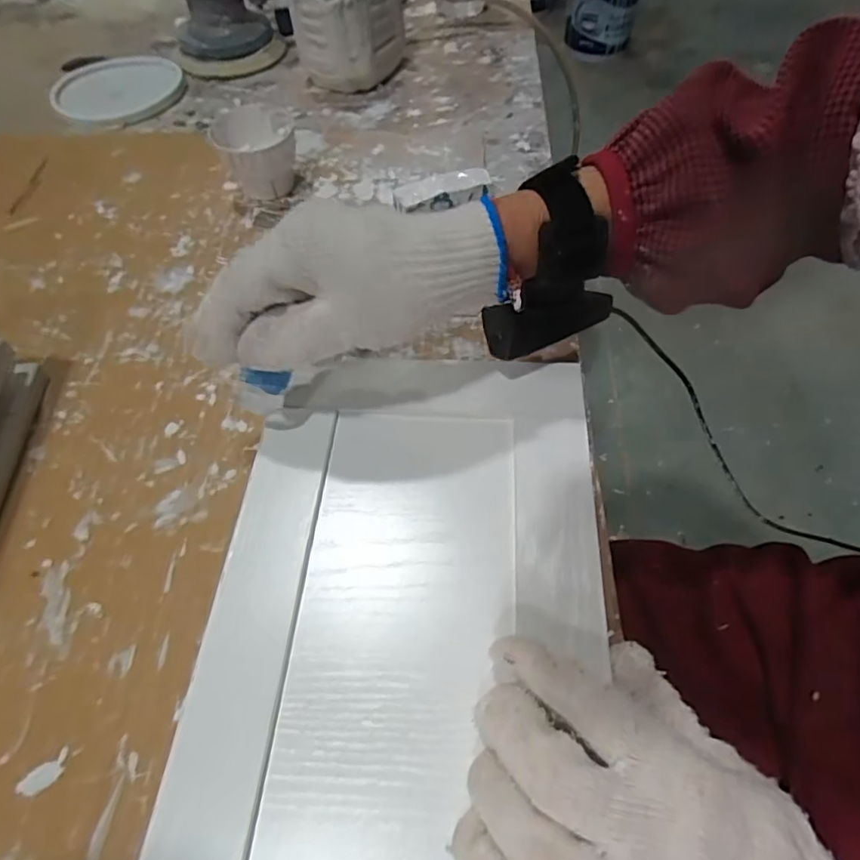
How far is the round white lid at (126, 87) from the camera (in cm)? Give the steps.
Opposite edges: (48, 99), (186, 84)
True span ~ 14.0 cm
Span in pixels = sqrt((186 - 48)**2 + (99 - 84)**2) = 139 px
Focal length ~ 570 px
Distance from the camera = focal length * true span / span in pixels = 570 * 14.0 / 139 = 57.4 cm
